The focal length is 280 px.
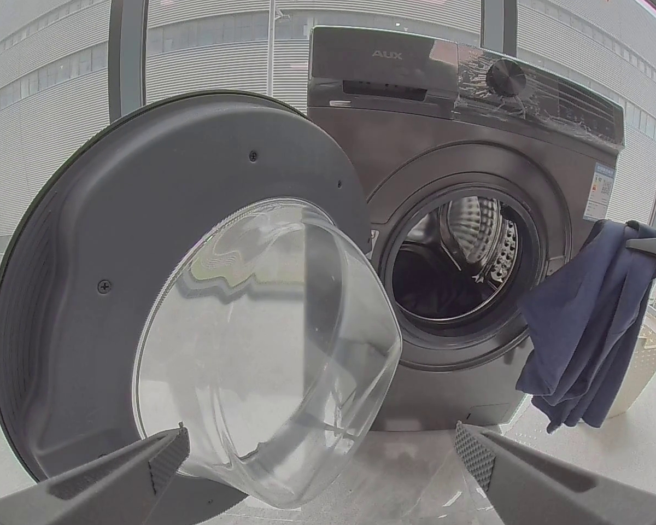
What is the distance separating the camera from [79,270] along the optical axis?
0.109 meters

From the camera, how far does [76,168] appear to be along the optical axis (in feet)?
0.364

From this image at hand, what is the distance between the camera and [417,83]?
0.358 metres

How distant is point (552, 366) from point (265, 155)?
1.535 ft

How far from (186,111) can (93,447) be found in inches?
8.56

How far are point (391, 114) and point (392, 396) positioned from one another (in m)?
0.564

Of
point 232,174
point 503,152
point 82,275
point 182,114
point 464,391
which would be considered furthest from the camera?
point 464,391

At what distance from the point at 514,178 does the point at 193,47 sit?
130.3 cm

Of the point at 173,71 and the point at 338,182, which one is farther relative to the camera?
the point at 173,71

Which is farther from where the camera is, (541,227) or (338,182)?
(541,227)

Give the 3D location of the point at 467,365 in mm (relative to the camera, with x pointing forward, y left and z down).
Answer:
(566, -309, 222)

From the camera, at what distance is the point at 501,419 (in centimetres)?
64.7

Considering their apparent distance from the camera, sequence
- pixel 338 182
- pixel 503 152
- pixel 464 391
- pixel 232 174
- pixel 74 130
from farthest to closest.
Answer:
pixel 74 130
pixel 464 391
pixel 503 152
pixel 338 182
pixel 232 174

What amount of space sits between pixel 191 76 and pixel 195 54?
9.6 cm

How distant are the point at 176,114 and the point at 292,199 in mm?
118

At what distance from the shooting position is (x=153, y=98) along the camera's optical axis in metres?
1.037

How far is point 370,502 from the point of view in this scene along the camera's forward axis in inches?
19.00

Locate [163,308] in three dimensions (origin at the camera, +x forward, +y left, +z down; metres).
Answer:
(0.159, 0.102, 0.027)

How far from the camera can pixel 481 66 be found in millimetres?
349

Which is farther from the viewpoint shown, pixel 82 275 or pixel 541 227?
pixel 541 227

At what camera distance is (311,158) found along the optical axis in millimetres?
249

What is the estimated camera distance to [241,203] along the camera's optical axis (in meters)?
0.196

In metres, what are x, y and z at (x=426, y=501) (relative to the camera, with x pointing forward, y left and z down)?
(0.480, -0.224, 0.521)
